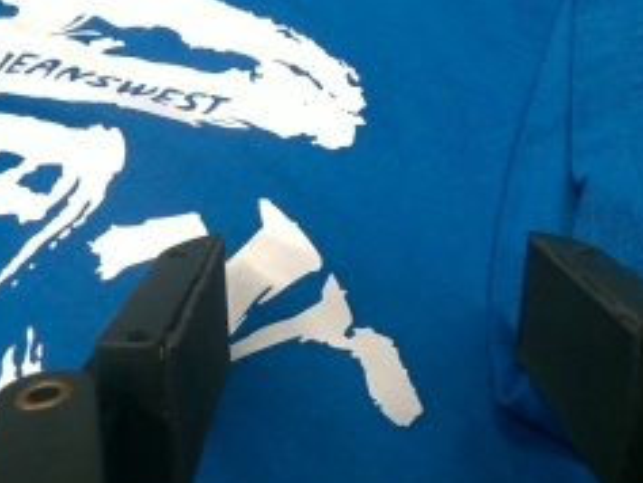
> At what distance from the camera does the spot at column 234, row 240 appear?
11.7 centimetres or so.
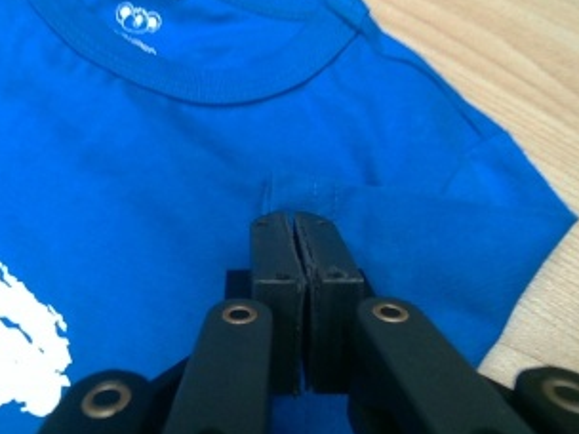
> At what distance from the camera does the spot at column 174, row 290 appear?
10.9 centimetres or so.
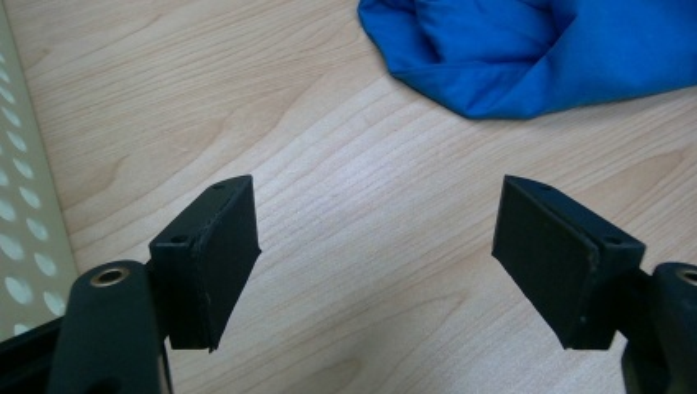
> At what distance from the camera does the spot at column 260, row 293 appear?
13.9 centimetres or so.
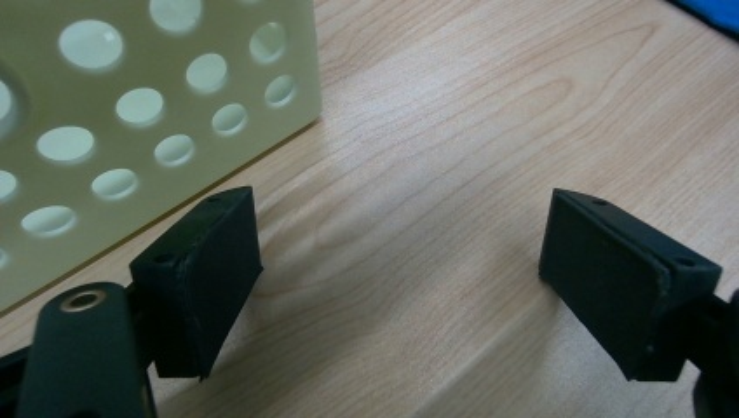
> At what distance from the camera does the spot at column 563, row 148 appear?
11.8 centimetres or so.
